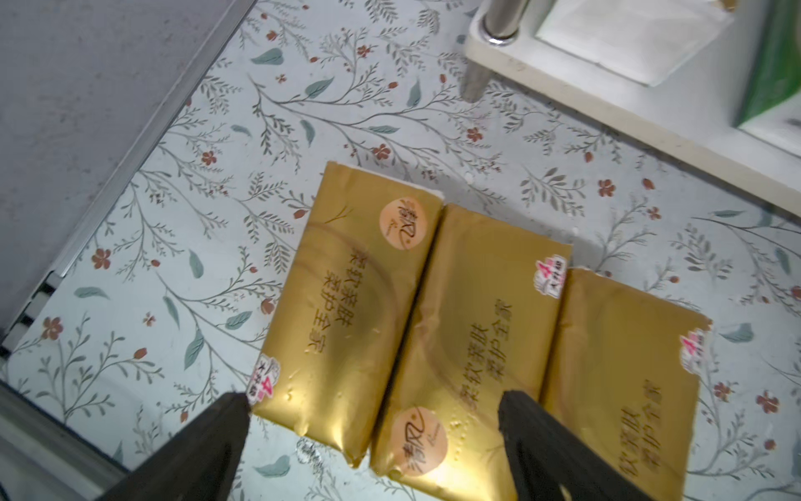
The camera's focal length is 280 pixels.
The Euclidean distance from the gripper fingertips to the gold tissue pack at (323, 364) is 7 cm.
